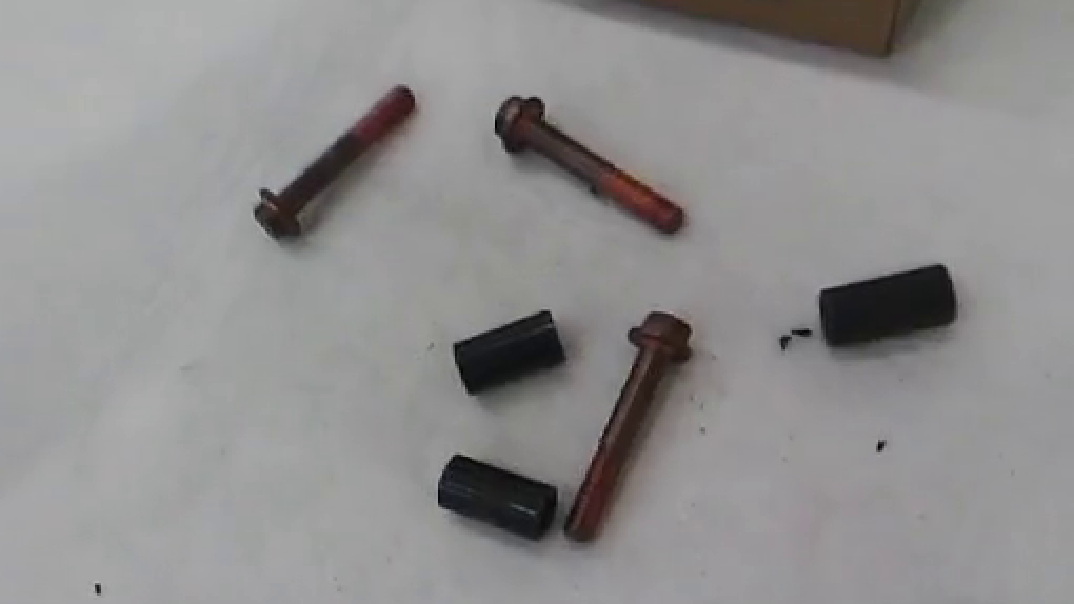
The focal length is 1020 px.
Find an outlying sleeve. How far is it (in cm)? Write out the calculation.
Position in the image: (887, 304)
Opposite edges: (880, 276), (893, 337)
Span in the image = √((893 - 880)² + (337 - 276)²) = 62 px
Actual span ≈ 1.8 cm
Depth = focal length · actual span / span in the image = 1020 · 1.8 / 62 = 29.6 cm
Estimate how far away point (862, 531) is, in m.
0.29
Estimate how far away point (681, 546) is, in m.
0.30
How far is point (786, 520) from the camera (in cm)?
29.8
